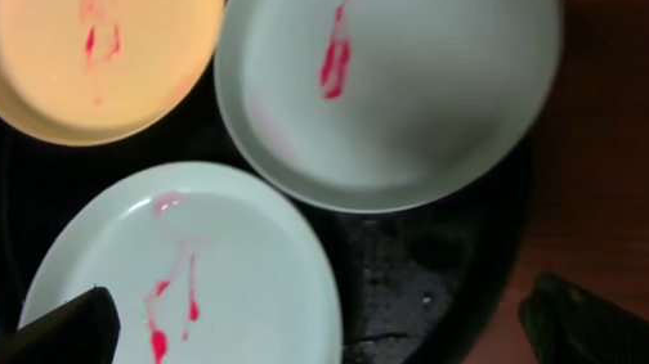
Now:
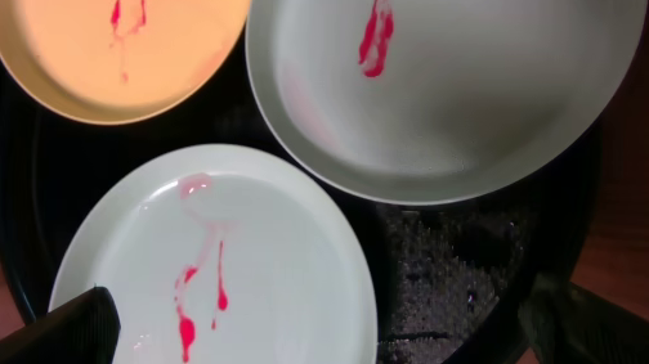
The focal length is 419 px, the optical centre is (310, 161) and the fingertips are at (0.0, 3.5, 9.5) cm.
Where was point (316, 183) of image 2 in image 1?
[282, 197]
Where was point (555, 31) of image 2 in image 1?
[491, 54]
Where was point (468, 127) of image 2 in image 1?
[419, 142]
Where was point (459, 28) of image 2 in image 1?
[409, 54]
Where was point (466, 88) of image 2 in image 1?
[417, 106]
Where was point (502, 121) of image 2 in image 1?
[450, 135]
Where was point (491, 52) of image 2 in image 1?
[438, 74]
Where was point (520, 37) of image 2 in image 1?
[462, 60]
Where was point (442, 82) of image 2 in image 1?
[395, 102]
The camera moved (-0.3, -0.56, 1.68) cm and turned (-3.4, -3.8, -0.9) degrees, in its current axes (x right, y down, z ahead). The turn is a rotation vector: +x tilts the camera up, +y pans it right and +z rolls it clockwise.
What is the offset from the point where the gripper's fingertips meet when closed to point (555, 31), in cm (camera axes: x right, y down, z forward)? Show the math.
Match in image 1: (491, 54)
Lens distortion: small
With the camera's turn undone = (491, 54) rotated by (3.4, 3.8, 0.9) degrees = (530, 26)
Shift in x = 530 - 555 = -25 px
Pixels from centre = 530 - 310 = 220 px
Depth = (focal length · move right - pixels from centre · move ahead) / shift = (419 · (-0.3) - 220 · 1.68) / (-25) = (-125.7 - 369.6) / (-25) = -495.3 / (-25) = 19.8 cm
Right of the camera = (x - centre x) · depth / focal length = (555 - 310) · 19.8 / 419 = 11.6 cm
Down from the camera = (y - centre y) · depth / focal length = (31 - 161) · 19.8 / 419 = -6.1 cm
Offset = (right, down, depth) - fingertips = (11.6, -6.1, 19.8) - (0.0, 3.5, 9.5) = (11.6, -9.6, 10.3) cm
If I closed now, would that point be between the fingertips? no
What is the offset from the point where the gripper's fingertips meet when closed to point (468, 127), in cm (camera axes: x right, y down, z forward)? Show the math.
Match in image 1: (419, 142)
Lens distortion: small
With the camera's turn undone = (419, 142) rotated by (3.4, 3.8, 0.9) degrees = (450, 118)
Shift in x = 450 - 468 = -18 px
Pixels from centre = 450 - 310 = 140 px
Depth = (focal length · move right - pixels from centre · move ahead) / shift = (419 · (-0.3) - 140 · 1.68) / (-18) = (-125.7 - 235.2) / (-18) = -360.9 / (-18) = 20.0 cm
Right of the camera = (x - centre x) · depth / focal length = (468 - 310) · 20.0 / 419 = 7.5 cm
Down from the camera = (y - centre y) · depth / focal length = (127 - 161) · 20.0 / 419 = -1.6 cm
Offset = (right, down, depth) - fingertips = (7.5, -1.6, 20.0) - (0.0, 3.5, 9.5) = (7.5, -5.1, 10.5) cm
If I closed now, would that point be between the fingertips? no
